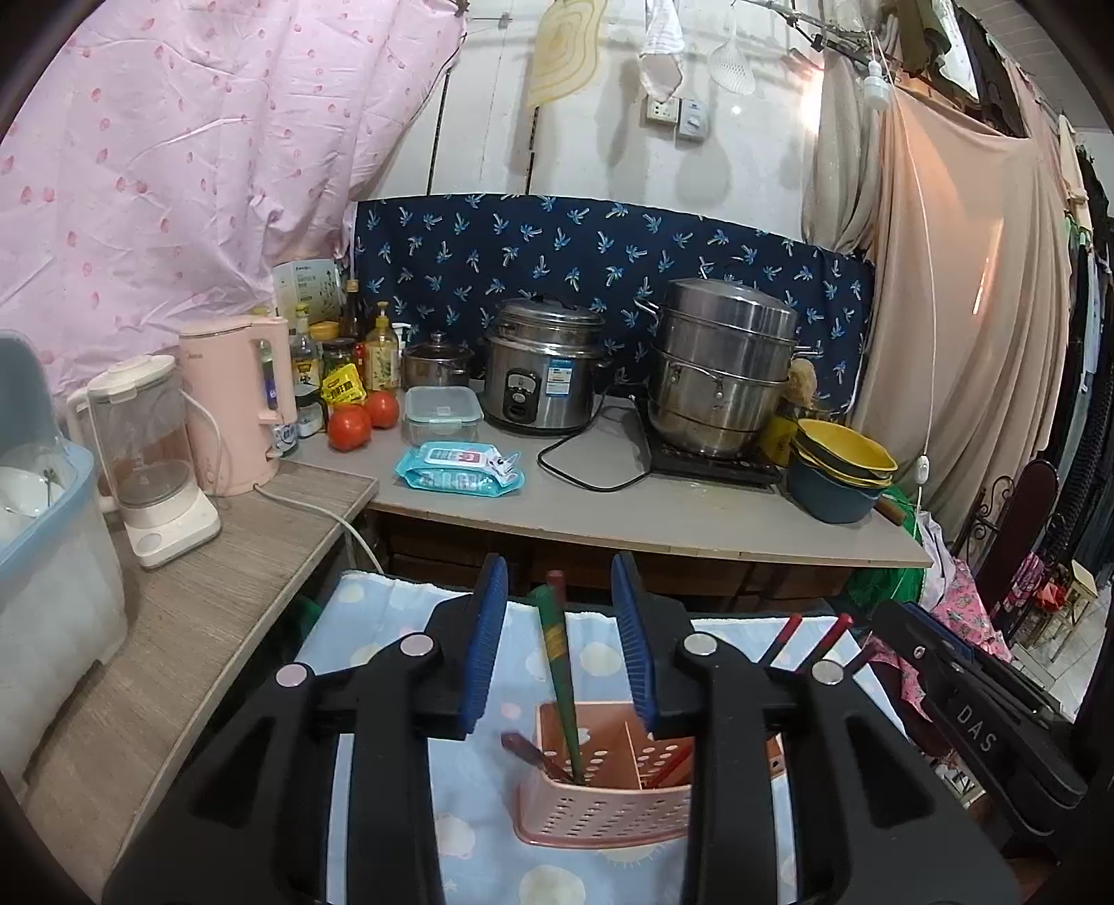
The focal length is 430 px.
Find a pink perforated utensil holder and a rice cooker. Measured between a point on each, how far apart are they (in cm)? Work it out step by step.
Pink perforated utensil holder: at (599, 801), depth ≈ 18.1 cm
Rice cooker: at (544, 370), depth ≈ 81.3 cm
Offset in the image plane ≈ 35.8 cm
Depth offset = 81.3 − 18.1 = 63.2 cm
Straight-line distance = √(offset in the image plane² + depth offset²) = √(35.8² + 63.2²) = 72.6 cm
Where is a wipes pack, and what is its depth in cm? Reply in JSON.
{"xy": [460, 470], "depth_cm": 64.6}
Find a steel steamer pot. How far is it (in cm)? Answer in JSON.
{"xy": [725, 363], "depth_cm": 71.4}
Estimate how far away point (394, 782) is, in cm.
4.4
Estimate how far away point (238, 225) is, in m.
0.561
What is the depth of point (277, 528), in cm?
45.8
